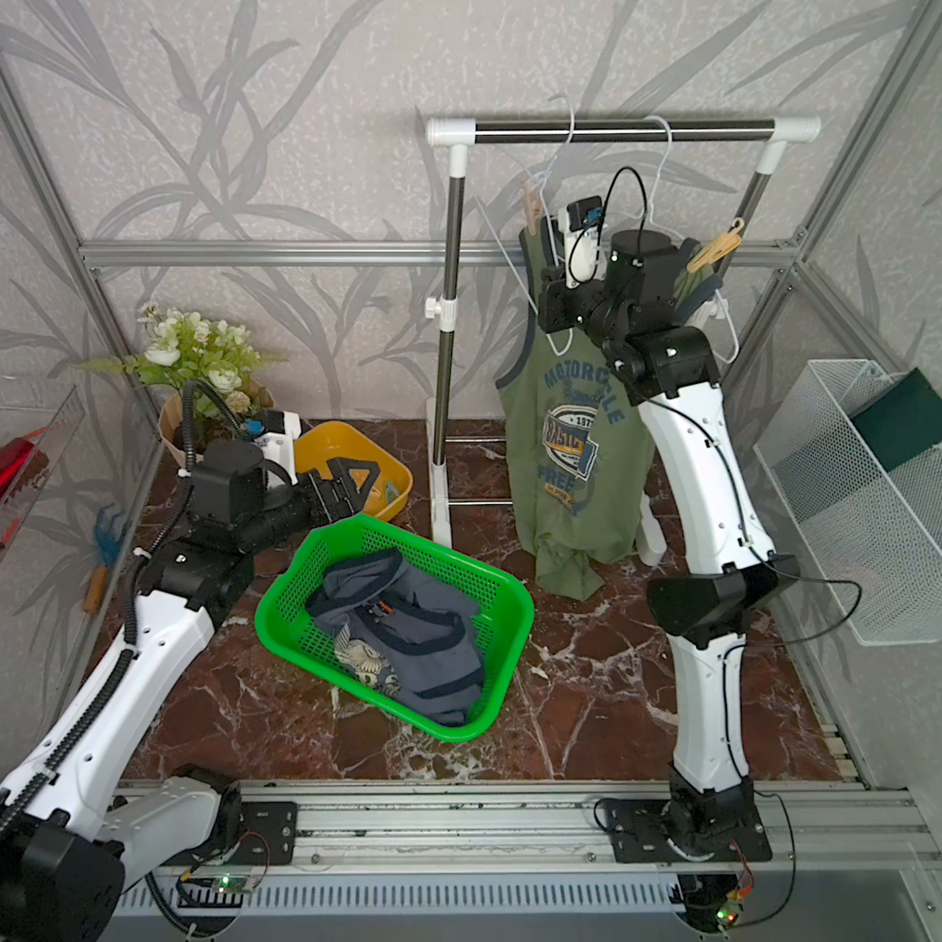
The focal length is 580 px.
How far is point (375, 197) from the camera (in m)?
0.914
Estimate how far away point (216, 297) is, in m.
1.042
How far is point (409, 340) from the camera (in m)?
1.123
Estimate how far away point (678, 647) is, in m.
0.611
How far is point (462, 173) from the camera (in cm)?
68.0
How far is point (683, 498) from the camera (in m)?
0.564
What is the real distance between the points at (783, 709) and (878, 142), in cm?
82.5
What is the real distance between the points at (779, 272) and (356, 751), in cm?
103.5
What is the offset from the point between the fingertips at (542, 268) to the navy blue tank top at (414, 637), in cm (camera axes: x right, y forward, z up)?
-17.0, 4.7, -50.3
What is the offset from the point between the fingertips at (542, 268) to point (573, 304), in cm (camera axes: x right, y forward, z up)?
1.3, -9.7, -7.7
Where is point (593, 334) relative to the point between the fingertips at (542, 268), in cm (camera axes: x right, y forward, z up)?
2.7, -12.5, -11.8
